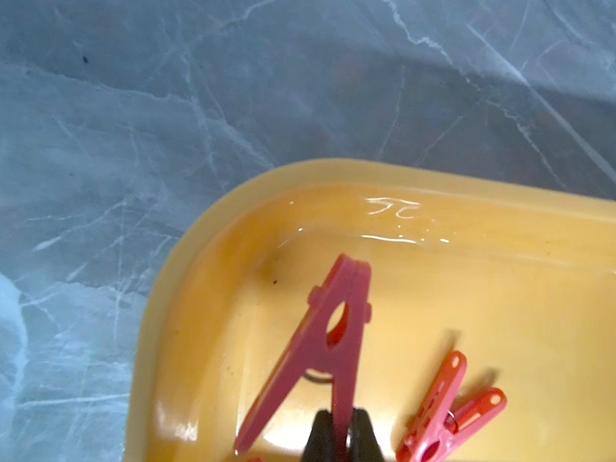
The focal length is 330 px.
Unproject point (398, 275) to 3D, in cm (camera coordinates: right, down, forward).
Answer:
(4.0, 1.8, 14.0)

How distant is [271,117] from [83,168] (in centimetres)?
7.9

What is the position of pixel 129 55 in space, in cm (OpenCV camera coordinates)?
(-7.2, -6.7, 14.7)

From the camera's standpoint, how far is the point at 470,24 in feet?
0.484

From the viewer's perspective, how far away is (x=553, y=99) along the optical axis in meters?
0.149

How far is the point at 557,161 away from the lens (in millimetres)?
149

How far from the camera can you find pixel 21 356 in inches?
5.91

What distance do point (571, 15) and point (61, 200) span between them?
0.801ft

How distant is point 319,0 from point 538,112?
0.114 meters

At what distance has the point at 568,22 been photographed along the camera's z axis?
0.148 m

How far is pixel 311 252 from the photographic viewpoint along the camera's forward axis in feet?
0.453

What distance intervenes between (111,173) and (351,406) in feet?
0.423

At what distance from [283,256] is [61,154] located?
9.8 centimetres

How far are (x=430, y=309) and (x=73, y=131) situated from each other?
165mm

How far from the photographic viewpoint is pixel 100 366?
0.493ft

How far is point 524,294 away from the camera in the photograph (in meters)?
0.140

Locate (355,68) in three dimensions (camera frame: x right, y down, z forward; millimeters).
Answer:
(22, -68, 148)

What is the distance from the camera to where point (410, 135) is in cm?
14.9
